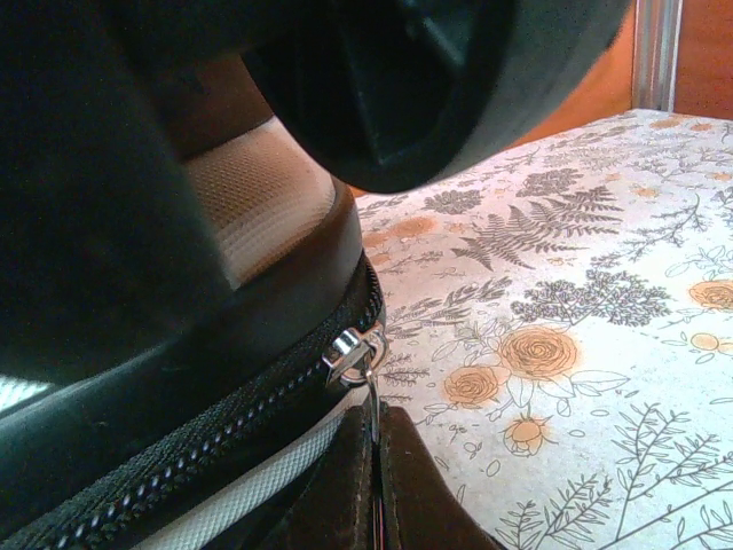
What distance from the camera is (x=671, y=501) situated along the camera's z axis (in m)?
0.16

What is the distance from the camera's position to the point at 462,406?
0.22 meters

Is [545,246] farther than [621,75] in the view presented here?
No

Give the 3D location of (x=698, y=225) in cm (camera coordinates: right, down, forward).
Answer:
(22.5, -3.3, 30.1)

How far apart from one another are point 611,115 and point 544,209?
1.032 feet

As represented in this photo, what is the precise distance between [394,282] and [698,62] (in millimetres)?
478

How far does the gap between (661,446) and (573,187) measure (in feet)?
0.90

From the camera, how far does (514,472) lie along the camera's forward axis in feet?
0.59

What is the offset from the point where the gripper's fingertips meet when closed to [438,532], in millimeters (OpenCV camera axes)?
(6, -4, -46)

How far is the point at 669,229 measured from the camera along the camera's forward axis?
303 mm

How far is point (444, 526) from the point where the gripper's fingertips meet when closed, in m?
0.04

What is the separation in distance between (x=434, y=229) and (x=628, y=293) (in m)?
0.17

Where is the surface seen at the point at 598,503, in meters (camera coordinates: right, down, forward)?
(0.085, 0.084, 0.162)

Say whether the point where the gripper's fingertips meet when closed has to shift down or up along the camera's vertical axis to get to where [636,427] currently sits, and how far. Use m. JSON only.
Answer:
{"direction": "down", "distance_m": 0.031}

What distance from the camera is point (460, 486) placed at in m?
0.18

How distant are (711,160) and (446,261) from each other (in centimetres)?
25.4

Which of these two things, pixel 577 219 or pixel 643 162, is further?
pixel 643 162

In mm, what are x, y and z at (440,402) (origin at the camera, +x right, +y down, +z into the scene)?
(36, 64, 220)

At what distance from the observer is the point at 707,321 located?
22.4 cm

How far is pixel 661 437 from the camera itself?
17.8cm

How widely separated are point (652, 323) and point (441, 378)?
114 mm

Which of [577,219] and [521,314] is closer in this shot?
[521,314]

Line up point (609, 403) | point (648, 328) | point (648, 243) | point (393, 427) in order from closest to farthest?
point (393, 427)
point (609, 403)
point (648, 328)
point (648, 243)

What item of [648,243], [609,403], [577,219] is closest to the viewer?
[609,403]

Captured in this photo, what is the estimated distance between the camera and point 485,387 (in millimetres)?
222

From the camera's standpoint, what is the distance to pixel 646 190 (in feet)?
1.18

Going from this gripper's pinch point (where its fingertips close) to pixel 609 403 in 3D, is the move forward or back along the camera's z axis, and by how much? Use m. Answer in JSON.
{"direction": "forward", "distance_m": 0.101}
